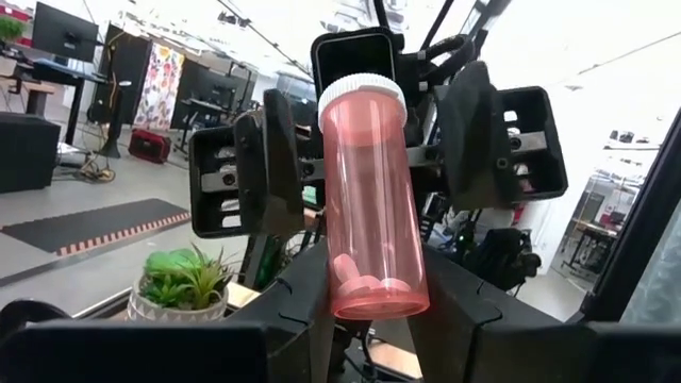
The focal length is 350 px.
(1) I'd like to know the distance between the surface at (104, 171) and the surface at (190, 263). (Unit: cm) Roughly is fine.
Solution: around 385 centimetres
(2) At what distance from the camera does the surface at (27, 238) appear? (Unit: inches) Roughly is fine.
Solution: around 85 inches
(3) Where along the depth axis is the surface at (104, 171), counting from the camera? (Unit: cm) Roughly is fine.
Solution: around 358 centimetres
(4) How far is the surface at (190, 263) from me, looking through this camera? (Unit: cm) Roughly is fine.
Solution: around 49 centimetres
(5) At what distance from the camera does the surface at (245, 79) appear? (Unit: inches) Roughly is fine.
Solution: around 210 inches
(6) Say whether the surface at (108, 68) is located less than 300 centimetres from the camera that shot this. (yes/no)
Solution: no
